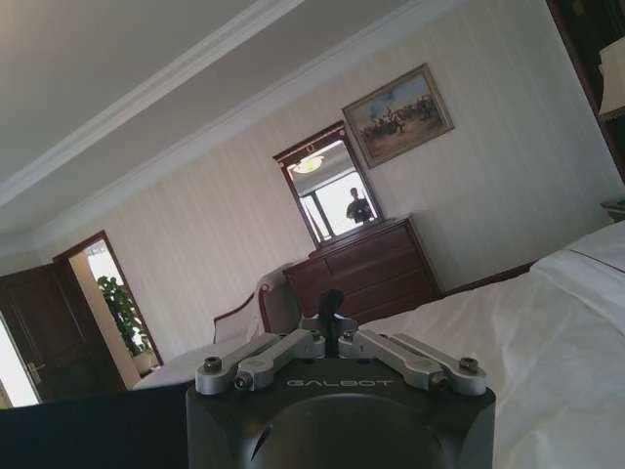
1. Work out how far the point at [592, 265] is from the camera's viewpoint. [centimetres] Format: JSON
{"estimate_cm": 107.6}
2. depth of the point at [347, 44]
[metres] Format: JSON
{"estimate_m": 3.369}
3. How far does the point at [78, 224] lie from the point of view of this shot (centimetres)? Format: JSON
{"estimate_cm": 457.5}
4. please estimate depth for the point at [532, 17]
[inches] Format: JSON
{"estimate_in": 116.9}
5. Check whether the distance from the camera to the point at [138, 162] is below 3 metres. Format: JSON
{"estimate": false}
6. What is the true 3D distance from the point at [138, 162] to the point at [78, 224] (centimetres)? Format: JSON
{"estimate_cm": 130.6}
